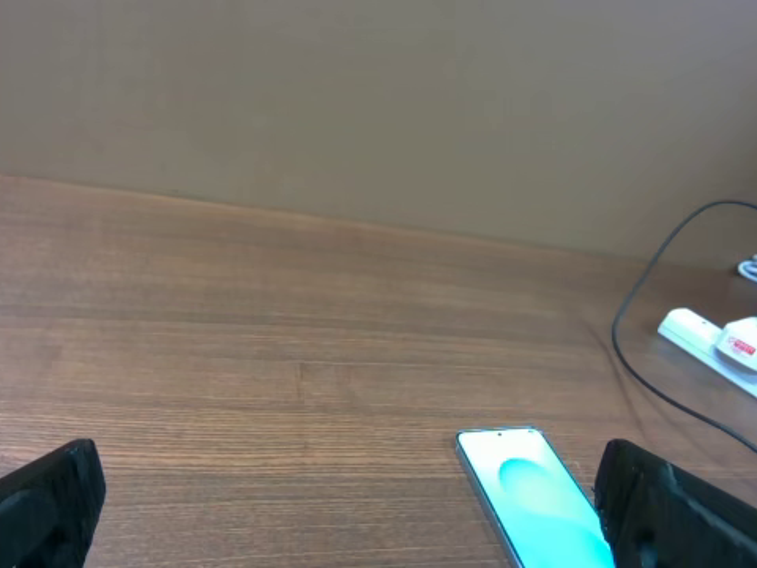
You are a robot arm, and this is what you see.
How does the arm need to move the fingertips, in the gripper frame, to reach the phone, in millimeters? Return JSON. Positive means right and down and forward. Answer: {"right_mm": 110, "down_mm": 182, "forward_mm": 149}
